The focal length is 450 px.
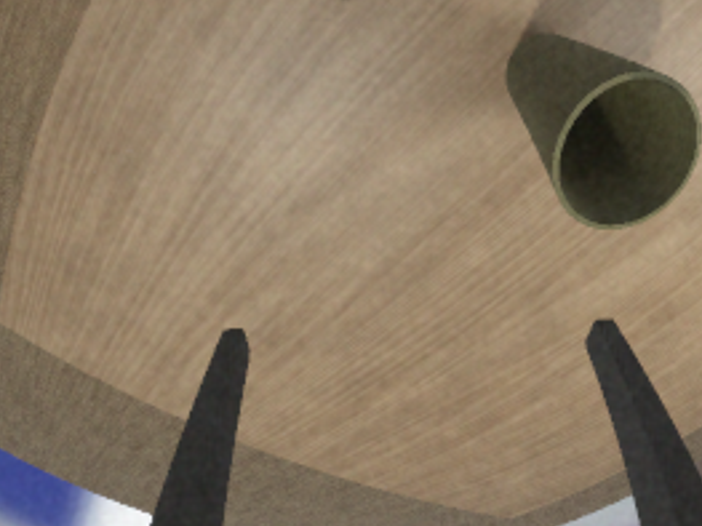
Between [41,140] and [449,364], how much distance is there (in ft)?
1.373

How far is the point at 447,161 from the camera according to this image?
295 millimetres

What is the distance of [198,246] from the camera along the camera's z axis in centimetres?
34.5

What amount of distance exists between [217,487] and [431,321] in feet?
1.054

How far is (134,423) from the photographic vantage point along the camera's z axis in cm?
231.1

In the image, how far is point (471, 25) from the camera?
0.234 m

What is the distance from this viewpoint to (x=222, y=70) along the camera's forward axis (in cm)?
25.4

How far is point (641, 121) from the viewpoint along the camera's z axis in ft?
0.651

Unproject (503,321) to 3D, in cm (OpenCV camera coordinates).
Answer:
(14.0, 5.4, 40.0)

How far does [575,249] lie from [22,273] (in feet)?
1.678

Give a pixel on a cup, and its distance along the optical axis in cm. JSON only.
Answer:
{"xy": [612, 134], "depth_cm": 22.1}

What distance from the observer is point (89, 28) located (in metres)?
0.228

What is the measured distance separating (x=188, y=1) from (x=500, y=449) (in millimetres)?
630

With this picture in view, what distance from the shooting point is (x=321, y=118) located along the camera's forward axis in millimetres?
276

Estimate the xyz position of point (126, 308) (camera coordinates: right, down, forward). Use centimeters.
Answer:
(-21.3, 4.4, 39.5)
